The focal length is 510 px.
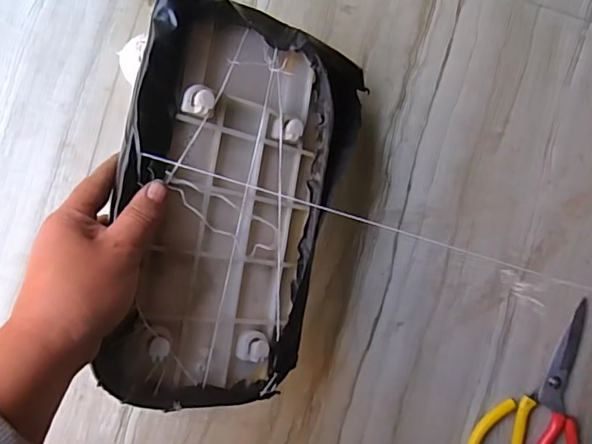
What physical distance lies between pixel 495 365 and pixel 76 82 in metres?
0.474

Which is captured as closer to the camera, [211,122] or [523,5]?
[211,122]

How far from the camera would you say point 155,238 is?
351 millimetres

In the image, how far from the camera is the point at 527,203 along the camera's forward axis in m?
0.485

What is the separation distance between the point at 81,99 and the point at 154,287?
22.1 centimetres

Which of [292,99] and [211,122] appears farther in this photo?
[292,99]

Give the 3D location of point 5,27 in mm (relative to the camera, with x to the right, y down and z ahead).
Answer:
(-268, -179, 467)

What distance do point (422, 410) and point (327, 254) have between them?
0.174 m

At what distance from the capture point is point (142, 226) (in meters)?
0.325

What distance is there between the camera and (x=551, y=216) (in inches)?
19.15

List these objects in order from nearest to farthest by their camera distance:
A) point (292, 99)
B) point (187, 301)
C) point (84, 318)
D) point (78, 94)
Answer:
point (84, 318), point (187, 301), point (292, 99), point (78, 94)

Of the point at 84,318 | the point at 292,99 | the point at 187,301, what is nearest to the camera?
the point at 84,318

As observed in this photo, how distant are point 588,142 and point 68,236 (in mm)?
462

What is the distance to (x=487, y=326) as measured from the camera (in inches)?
19.12

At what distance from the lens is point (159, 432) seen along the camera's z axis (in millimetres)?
474

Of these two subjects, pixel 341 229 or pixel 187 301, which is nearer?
pixel 187 301

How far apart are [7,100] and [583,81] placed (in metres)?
0.545

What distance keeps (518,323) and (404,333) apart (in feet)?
0.367

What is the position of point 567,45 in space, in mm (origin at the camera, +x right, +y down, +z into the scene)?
(266, -173, 483)

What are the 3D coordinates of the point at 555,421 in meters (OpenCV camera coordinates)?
(0.245, 0.188, 0.483)

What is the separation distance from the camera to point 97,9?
470 millimetres

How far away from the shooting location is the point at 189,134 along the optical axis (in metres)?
0.360

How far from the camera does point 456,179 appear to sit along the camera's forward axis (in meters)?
0.482
